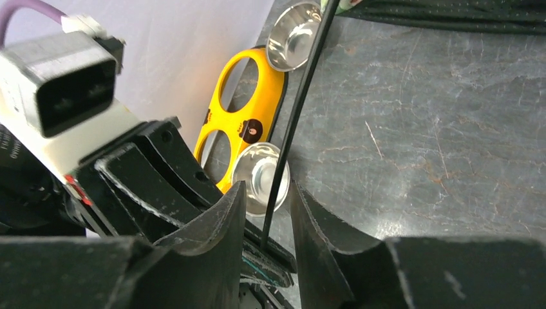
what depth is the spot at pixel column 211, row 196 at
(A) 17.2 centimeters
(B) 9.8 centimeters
A

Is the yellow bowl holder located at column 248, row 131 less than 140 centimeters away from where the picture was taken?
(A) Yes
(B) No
A

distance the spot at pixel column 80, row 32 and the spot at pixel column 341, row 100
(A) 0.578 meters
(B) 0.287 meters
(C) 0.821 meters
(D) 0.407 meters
D

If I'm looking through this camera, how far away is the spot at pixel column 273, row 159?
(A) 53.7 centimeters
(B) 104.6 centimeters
A

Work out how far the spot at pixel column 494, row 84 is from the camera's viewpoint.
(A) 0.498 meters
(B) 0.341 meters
B

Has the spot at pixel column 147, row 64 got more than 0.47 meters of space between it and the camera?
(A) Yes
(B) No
A

